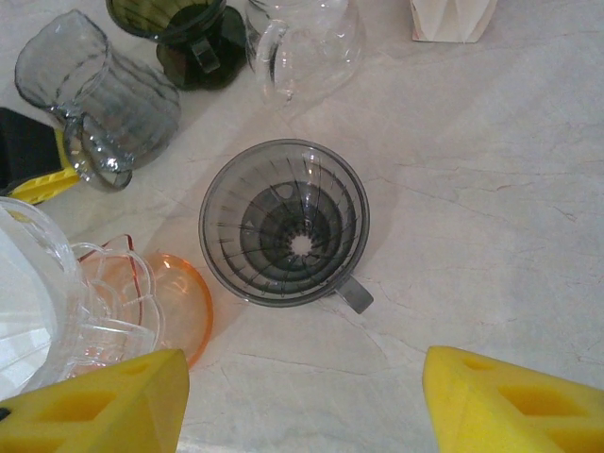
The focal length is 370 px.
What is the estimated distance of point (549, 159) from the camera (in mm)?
290

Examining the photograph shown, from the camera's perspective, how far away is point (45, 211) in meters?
0.351

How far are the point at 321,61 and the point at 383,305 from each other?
8.55 inches

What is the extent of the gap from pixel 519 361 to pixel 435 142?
178mm

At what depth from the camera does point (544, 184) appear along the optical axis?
286mm

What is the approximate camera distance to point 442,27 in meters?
0.316

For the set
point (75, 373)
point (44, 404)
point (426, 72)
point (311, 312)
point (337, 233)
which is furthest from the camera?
point (426, 72)

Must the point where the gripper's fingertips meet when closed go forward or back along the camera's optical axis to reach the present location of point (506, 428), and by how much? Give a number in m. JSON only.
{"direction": "back", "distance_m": 0.035}

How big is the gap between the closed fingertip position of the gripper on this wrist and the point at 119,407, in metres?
0.044

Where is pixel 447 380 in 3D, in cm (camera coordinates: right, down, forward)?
(3.2, 3.3, 7.9)

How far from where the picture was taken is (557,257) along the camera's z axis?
271 mm

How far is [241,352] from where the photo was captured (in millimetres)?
290

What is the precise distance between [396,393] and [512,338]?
3.61 inches

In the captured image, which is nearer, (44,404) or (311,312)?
(44,404)

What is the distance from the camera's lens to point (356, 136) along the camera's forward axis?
32.0 centimetres

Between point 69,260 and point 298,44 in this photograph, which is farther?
point 298,44

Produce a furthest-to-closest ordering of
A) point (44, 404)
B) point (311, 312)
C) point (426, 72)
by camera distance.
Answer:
point (426, 72) > point (311, 312) > point (44, 404)

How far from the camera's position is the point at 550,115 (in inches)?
11.74

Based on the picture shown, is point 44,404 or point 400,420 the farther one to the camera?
point 400,420

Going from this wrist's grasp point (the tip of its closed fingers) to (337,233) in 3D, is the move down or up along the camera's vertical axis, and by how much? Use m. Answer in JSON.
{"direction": "up", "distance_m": 0.031}

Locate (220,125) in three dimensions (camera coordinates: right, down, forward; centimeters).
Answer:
(-7.2, -9.5, 34.5)

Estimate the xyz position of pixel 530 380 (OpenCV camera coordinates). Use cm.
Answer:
(4.5, 2.9, 7.1)

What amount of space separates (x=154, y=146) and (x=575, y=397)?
1.075 ft

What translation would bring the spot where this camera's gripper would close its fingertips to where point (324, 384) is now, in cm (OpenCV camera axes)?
(1.8, 8.1, 18.2)

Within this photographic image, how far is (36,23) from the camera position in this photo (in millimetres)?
417

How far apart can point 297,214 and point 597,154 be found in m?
0.238

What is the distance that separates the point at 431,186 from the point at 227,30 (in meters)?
0.221
